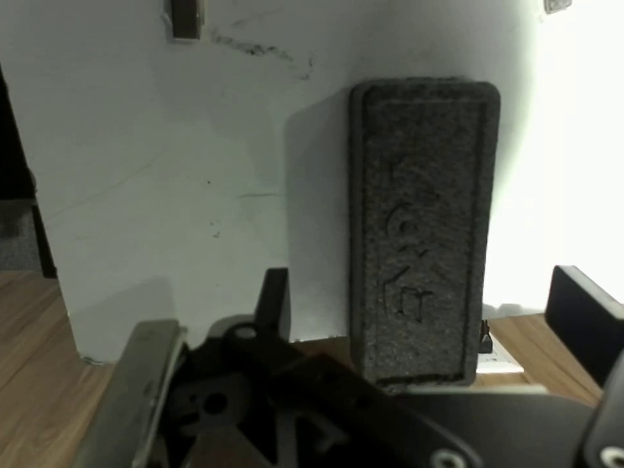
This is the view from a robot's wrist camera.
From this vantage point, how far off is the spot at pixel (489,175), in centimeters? 18.2 centimeters
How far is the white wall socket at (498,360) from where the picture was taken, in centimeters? 73.0 centimeters
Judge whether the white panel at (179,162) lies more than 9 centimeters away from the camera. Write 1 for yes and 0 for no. 1
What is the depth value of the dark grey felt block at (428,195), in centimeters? 18.5 centimeters
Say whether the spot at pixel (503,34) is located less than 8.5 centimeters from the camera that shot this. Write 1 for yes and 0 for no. 0
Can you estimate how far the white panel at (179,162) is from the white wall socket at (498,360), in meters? 0.673 meters
